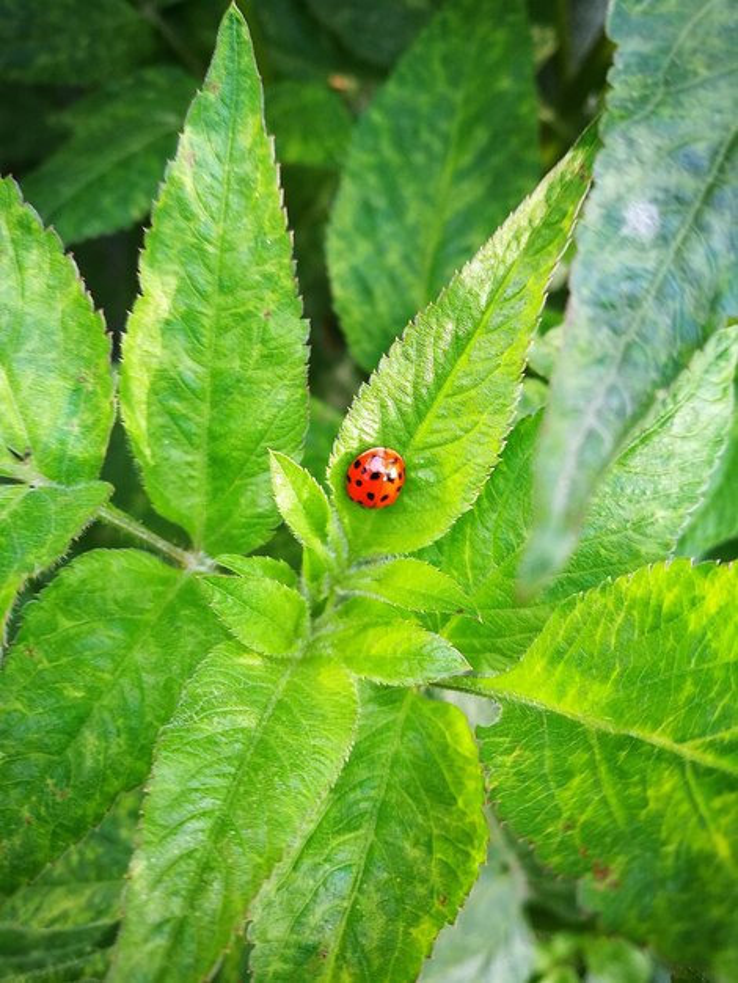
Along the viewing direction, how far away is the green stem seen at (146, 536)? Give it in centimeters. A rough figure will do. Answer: 17
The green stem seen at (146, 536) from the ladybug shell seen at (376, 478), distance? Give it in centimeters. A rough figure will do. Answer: 3
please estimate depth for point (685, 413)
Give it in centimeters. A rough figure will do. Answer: 16
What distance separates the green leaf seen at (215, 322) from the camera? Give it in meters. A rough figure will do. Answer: 0.16
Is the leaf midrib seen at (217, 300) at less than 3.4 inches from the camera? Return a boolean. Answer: false
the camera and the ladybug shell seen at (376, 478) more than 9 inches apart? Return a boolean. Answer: false
